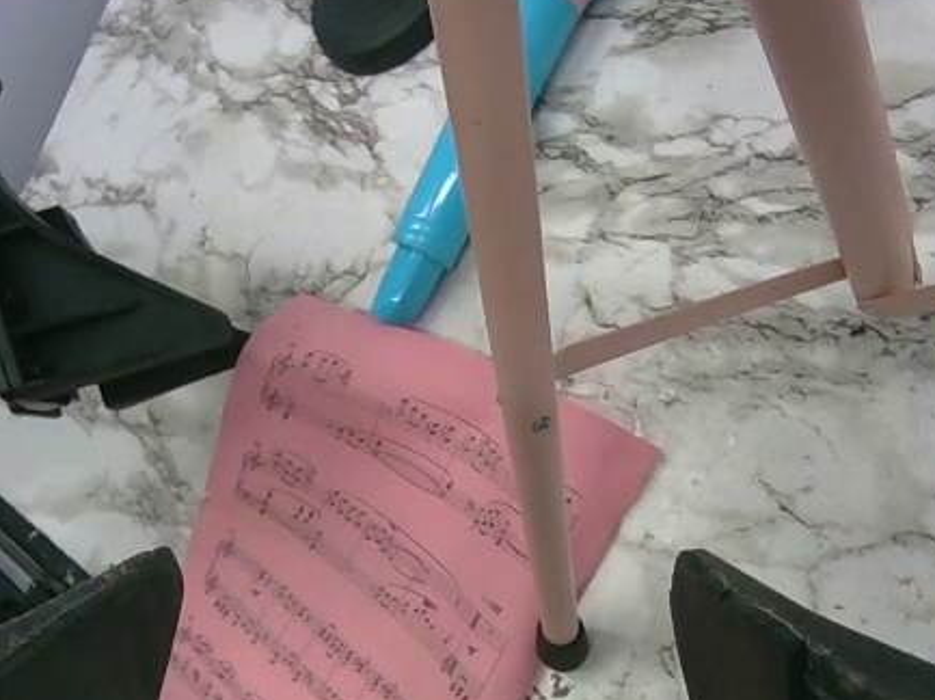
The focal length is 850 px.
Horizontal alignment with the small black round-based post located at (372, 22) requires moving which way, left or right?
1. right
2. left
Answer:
2. left
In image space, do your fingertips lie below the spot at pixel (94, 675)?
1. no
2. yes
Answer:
1. no
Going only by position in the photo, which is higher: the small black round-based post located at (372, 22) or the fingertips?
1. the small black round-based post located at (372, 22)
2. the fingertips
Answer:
1. the small black round-based post located at (372, 22)
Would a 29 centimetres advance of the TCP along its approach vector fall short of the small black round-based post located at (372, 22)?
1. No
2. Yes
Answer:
2. Yes
